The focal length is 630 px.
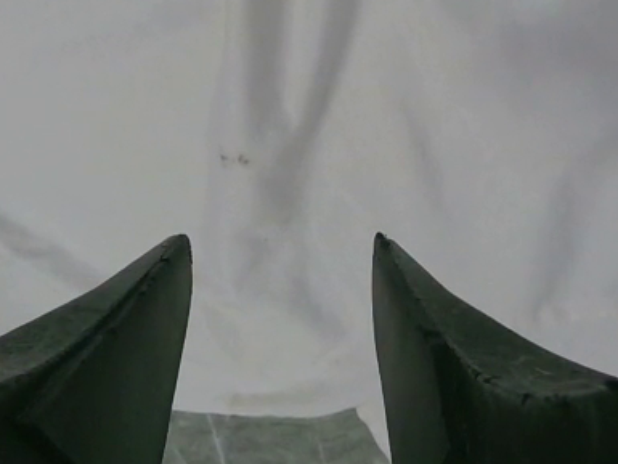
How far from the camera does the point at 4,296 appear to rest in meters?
0.43

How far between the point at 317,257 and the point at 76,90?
0.14 m

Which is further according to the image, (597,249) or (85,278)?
(85,278)

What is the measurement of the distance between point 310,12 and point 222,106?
0.205ft

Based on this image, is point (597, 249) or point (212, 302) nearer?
point (597, 249)

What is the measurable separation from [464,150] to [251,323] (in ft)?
0.52

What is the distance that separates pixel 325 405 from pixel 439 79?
199 millimetres

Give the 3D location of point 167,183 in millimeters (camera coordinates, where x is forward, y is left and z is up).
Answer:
(315, 71, 24)

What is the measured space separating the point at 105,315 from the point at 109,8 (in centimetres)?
21.7

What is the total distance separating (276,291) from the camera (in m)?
0.32

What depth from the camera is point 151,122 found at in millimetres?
299

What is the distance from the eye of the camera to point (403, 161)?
0.840 feet

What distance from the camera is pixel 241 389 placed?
0.38 m

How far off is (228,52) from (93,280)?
185mm

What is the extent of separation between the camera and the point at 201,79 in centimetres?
27.4

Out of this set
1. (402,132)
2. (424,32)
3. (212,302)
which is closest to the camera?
(424,32)

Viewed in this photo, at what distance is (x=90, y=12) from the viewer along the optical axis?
0.912 feet

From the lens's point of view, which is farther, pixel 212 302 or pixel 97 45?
pixel 212 302

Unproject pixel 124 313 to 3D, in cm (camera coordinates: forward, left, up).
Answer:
(9.8, 2.8, -1.2)

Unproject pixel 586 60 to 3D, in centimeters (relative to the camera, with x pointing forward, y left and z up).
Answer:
(20.8, -9.4, 5.8)

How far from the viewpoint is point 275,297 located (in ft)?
1.07

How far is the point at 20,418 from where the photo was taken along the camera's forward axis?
0.06 metres

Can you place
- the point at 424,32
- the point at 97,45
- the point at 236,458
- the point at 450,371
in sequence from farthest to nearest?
the point at 236,458 → the point at 97,45 → the point at 424,32 → the point at 450,371
